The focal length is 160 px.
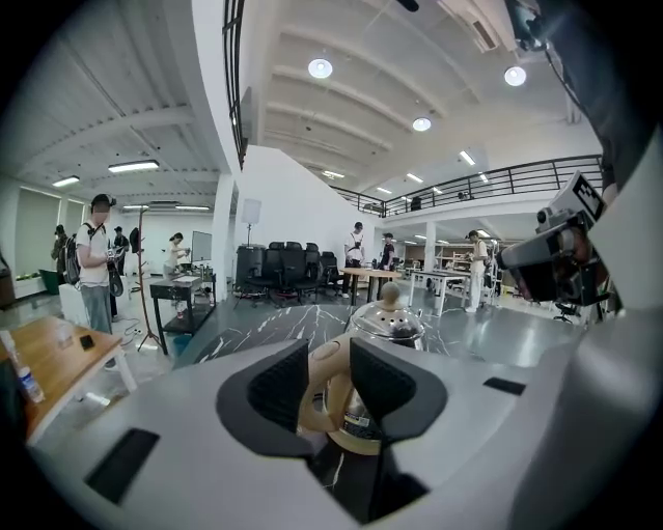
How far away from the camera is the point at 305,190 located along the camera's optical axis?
3.902m

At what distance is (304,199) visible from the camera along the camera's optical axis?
3.910 meters

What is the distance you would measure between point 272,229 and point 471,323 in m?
4.616

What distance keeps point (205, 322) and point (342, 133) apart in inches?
292.17

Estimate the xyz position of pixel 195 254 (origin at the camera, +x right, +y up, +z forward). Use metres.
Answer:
(-3.853, 0.289, 3.617)

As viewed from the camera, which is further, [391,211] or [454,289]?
[391,211]

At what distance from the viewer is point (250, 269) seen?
270.1cm

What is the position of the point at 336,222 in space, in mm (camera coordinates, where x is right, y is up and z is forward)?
(150, 1231, 4417)

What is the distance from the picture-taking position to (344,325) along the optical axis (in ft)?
1.833

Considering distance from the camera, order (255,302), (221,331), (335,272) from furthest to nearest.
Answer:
(335,272) > (255,302) > (221,331)

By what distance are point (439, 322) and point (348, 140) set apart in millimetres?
7296

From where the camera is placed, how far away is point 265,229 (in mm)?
3533

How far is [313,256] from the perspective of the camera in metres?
3.041

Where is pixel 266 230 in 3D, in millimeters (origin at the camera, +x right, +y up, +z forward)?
(-1567, 822, 3546)

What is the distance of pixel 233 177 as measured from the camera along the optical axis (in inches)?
99.92

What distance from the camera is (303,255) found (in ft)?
9.995

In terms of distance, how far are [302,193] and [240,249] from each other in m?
2.199

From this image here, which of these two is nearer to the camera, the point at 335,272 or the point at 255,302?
the point at 255,302

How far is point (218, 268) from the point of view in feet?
7.927

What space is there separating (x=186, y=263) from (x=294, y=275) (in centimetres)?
224.2

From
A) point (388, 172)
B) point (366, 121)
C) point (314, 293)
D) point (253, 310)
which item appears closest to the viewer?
point (253, 310)

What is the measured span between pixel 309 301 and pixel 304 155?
7.291 meters

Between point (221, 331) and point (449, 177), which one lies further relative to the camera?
point (449, 177)
